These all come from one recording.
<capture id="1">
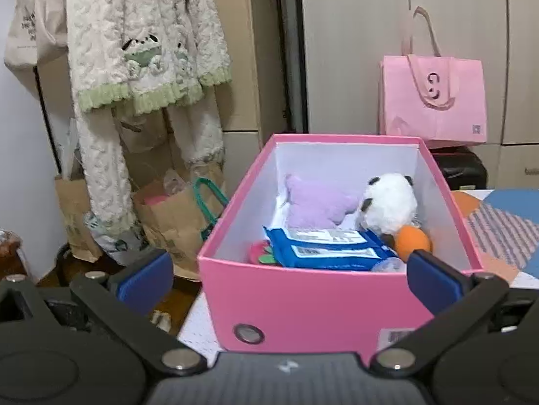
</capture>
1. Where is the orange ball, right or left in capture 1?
right
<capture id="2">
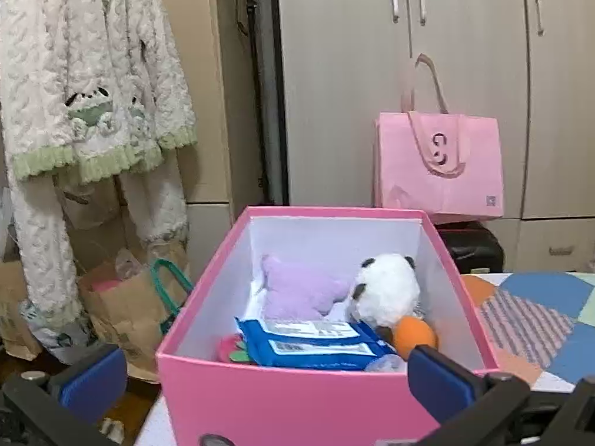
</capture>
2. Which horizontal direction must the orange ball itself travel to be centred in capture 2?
left
